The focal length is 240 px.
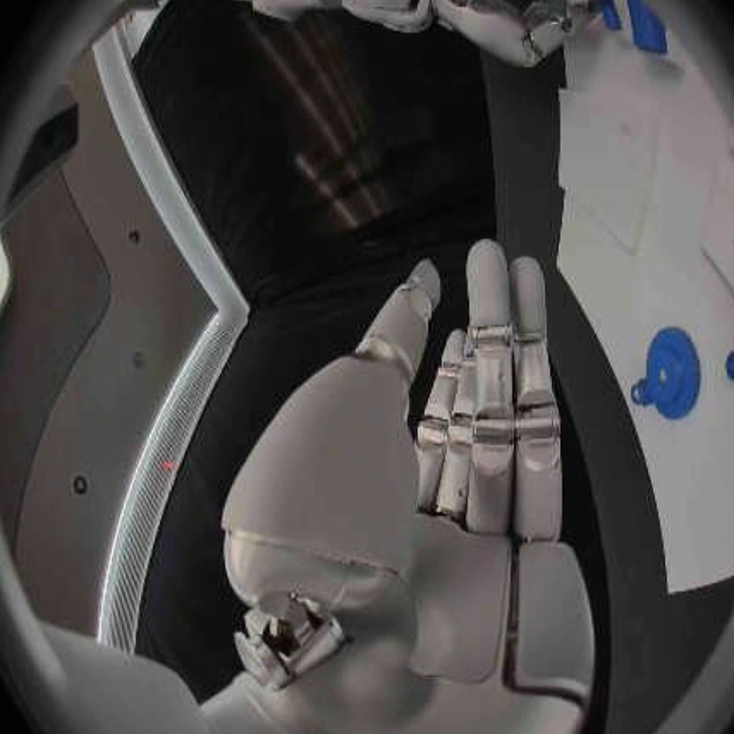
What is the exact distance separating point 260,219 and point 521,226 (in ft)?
4.874

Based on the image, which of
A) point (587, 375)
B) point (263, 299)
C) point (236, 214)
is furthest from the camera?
point (263, 299)

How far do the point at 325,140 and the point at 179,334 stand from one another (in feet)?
4.507

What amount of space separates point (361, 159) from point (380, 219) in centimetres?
28.1

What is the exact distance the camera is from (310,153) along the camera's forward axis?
40.29 inches

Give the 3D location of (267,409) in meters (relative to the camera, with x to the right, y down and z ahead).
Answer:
(-0.530, 0.177, 1.179)

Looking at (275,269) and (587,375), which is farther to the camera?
(275,269)

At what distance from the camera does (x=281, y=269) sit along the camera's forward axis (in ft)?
5.196

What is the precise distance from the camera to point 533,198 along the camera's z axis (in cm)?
33.3

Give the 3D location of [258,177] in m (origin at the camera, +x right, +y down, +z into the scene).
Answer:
(-0.657, -0.897, 1.160)

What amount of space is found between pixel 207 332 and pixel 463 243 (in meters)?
1.787

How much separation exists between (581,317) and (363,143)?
1.105 meters

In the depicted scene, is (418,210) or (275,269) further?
(275,269)

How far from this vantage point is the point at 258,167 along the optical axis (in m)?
1.115

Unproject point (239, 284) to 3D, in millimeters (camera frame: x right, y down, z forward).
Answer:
(-1078, -560, 1795)

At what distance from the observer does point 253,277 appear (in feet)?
5.589

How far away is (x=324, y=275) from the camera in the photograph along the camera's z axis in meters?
1.541

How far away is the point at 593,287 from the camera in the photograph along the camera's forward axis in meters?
0.200

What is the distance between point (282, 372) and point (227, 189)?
1.051 metres

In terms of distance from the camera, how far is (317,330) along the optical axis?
131.1 cm

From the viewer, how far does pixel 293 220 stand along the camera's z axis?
4.319ft

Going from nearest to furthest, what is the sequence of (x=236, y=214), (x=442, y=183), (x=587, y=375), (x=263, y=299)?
(x=587, y=375) < (x=442, y=183) < (x=236, y=214) < (x=263, y=299)
